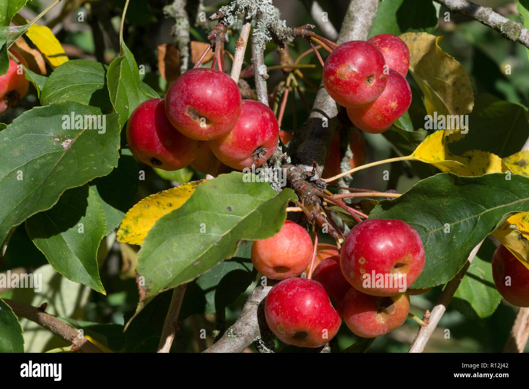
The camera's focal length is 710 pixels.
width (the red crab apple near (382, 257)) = 31 millimetres
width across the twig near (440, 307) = 5 millimetres
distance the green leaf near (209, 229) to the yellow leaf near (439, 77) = 143 millimetres
